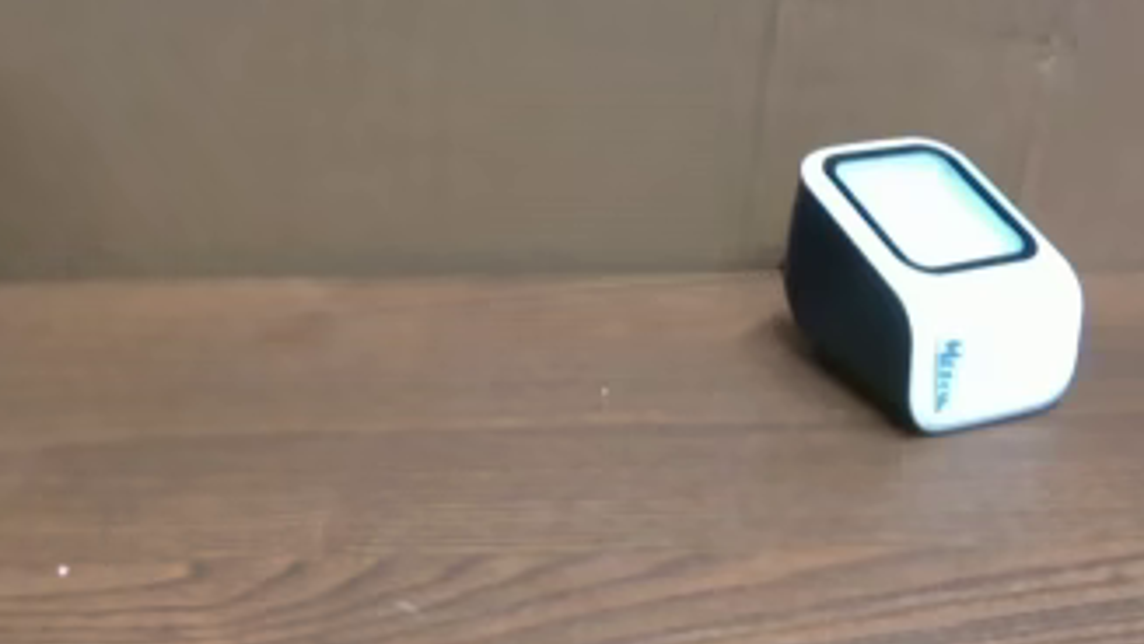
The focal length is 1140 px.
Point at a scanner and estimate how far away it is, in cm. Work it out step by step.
Location: (935, 285)
Edges: (800, 166), (1040, 407)
Size in the image = sqrt((1040 - 800)^2 + (407 - 166)^2) = 340 px
Physical size ≈ 14.6 cm
Distance from the camera = focal length * physical size / size in the image = 1140 * 14.6 / 340 = 49.0 cm
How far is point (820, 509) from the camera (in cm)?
43.3
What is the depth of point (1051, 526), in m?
0.424
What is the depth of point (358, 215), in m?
0.622
